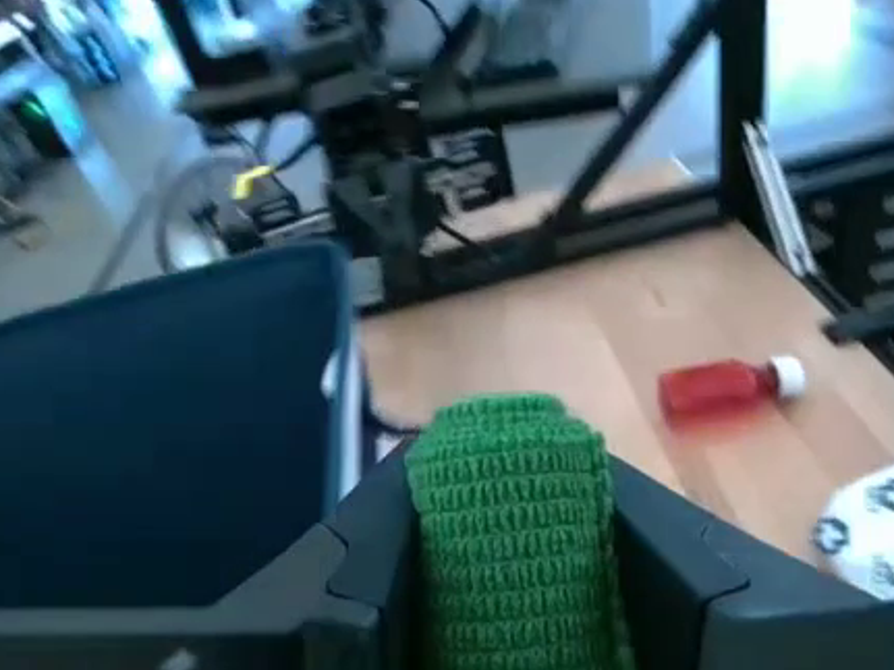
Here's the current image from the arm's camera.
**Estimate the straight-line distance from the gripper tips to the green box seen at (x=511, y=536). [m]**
Around 0.032 m.

